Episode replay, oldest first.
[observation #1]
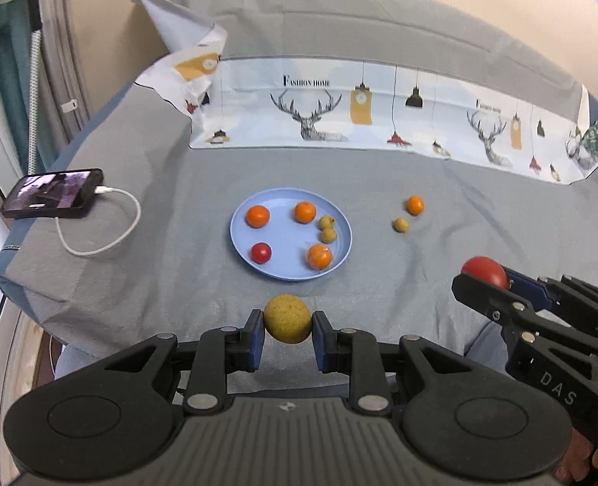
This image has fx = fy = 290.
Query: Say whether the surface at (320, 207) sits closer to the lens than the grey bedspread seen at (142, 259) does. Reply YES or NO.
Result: NO
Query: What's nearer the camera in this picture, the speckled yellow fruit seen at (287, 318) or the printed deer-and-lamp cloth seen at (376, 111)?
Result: the speckled yellow fruit
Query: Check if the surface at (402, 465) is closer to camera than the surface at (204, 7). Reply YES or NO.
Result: YES
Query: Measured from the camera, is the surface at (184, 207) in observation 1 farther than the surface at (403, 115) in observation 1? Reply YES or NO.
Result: NO
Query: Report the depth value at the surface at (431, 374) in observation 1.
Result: around 69mm
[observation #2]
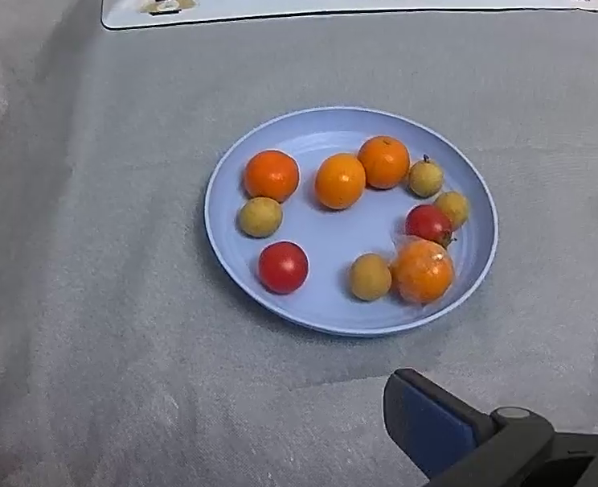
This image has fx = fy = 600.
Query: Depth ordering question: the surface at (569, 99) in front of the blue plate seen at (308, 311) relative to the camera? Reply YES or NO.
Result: NO
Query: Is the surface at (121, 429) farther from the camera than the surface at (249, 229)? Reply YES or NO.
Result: NO
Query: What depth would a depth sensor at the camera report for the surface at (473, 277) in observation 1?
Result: around 148mm
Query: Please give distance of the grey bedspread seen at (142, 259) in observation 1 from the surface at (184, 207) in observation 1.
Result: around 171mm
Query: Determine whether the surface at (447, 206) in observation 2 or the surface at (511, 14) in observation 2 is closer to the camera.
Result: the surface at (447, 206) in observation 2
